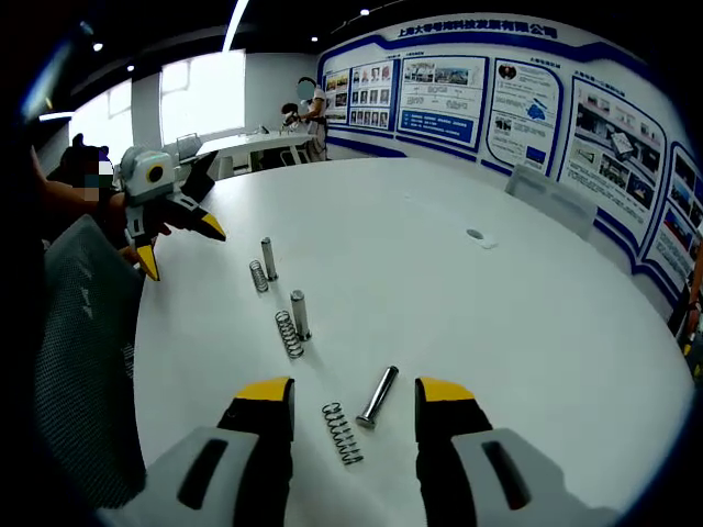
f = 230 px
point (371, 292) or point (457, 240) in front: point (371, 292)
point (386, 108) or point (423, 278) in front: point (423, 278)
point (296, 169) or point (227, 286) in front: point (227, 286)
